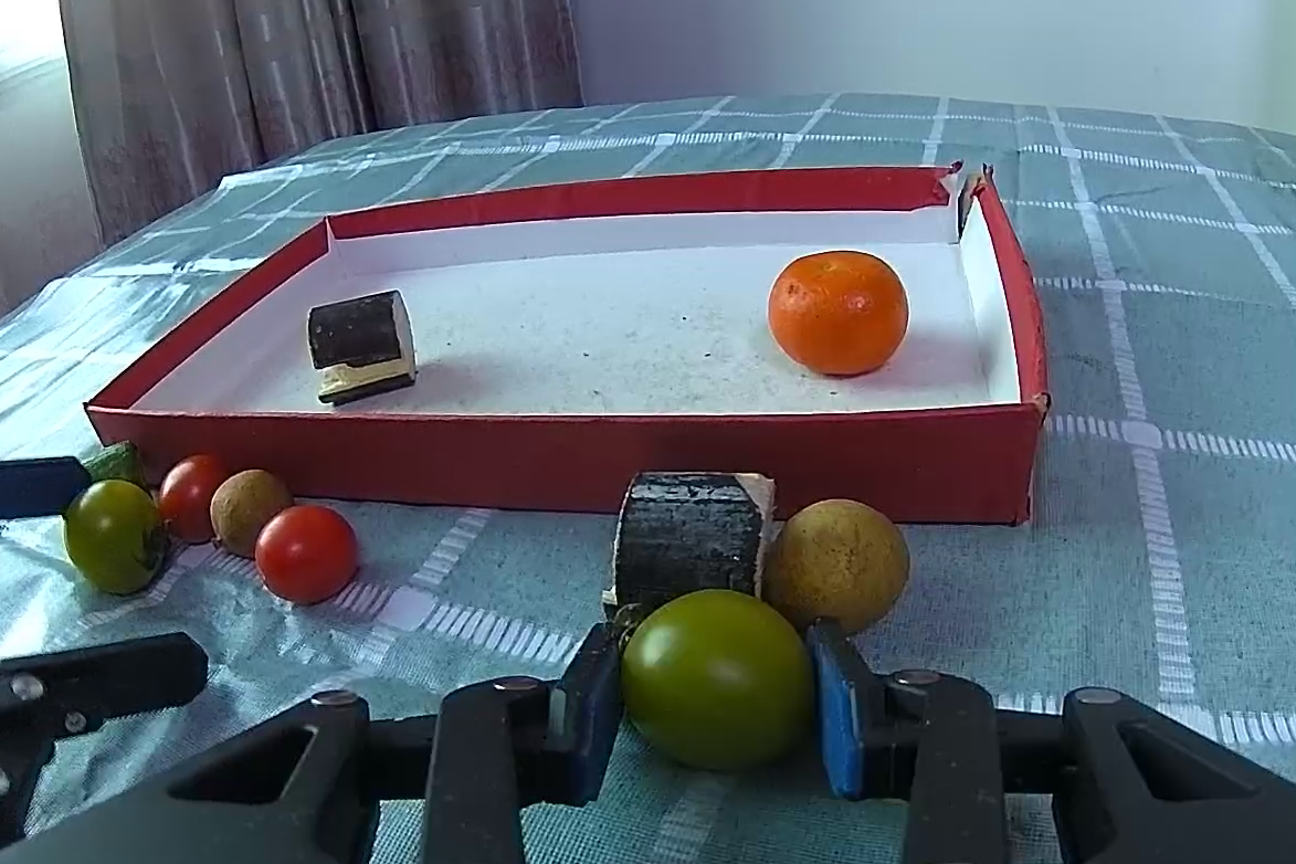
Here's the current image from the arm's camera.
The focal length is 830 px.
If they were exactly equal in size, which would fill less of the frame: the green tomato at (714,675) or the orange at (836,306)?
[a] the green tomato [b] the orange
b
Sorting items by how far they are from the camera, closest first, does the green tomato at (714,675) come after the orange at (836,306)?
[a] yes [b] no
b
